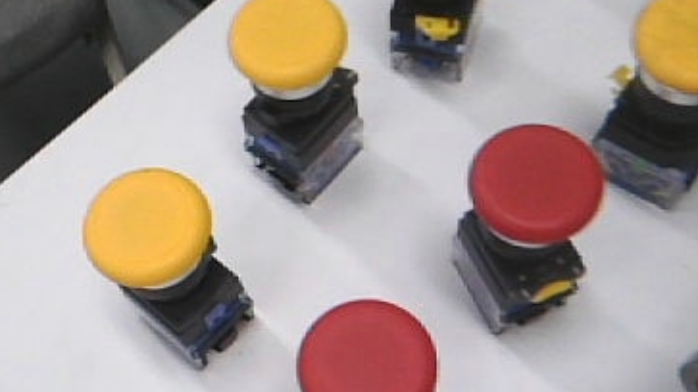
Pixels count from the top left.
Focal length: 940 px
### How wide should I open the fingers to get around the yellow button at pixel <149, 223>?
0.037m

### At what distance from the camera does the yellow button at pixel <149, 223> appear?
0.274m

